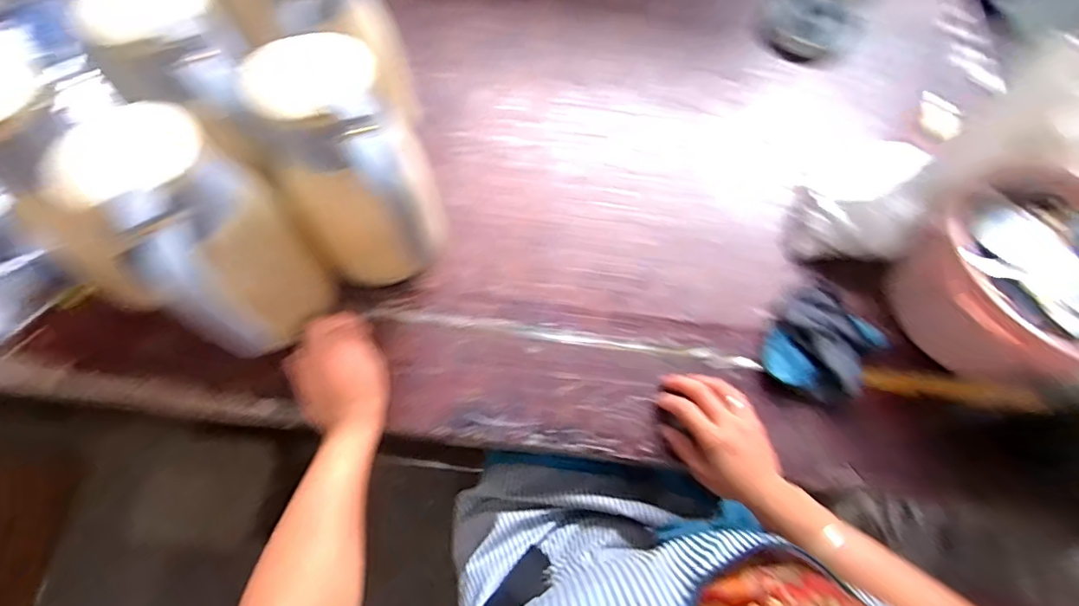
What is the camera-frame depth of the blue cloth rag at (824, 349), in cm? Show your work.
Opposite edges: (768, 329), (862, 388)
Physical span parallel to the image plane ≈ 12.8 cm
Apparent span = √((862 - 768)² + (388 - 329)²) = 111 px
Focal length ≈ 490 px
Depth = focal length × physical span / apparent span = 490 × 12.8 / 111 = 56.5 cm
